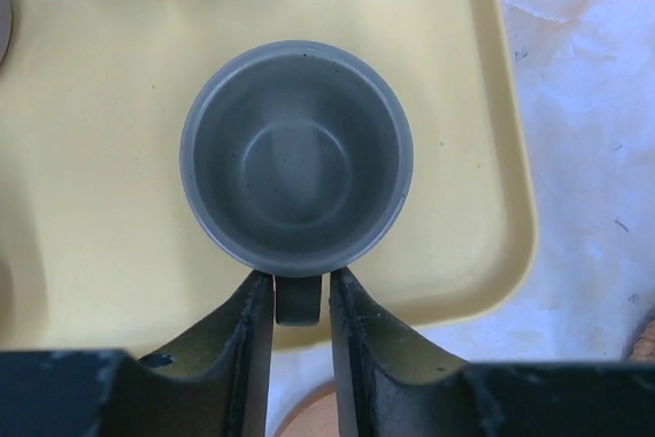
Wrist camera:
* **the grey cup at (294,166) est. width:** 6.7cm
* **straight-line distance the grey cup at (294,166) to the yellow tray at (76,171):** 9.1cm
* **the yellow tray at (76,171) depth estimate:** 17.8cm
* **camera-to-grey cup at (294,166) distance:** 15.1cm
